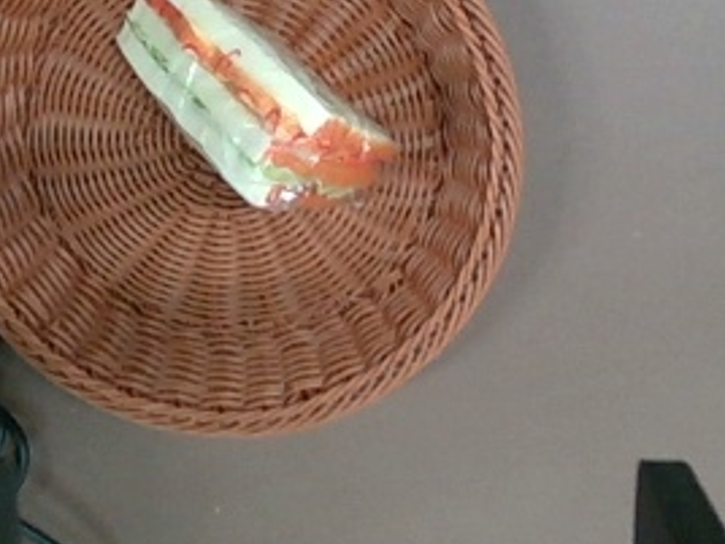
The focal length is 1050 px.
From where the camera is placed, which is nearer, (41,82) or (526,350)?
(41,82)

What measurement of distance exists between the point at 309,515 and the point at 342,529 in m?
0.021

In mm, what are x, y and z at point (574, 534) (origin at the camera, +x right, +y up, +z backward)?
(125, -152, -632)

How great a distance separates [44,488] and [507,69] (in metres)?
0.364

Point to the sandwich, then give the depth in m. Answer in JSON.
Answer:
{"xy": [252, 90], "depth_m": 0.449}

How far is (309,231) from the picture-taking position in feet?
1.851

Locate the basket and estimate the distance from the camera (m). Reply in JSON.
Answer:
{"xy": [55, 236], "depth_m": 0.571}

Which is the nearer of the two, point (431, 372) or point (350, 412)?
point (350, 412)

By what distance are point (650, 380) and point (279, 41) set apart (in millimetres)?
286

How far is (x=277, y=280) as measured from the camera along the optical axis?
0.575 m

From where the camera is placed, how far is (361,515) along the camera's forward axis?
0.633m

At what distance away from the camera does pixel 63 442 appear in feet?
2.051

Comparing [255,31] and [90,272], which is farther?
[90,272]

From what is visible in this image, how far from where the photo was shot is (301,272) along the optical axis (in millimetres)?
573

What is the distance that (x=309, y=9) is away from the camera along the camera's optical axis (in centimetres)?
52.5

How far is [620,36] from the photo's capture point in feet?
1.769

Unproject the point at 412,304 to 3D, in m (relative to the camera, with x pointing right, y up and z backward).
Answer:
(0.026, -0.016, -0.551)

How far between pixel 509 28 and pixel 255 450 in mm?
280

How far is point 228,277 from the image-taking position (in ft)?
1.886
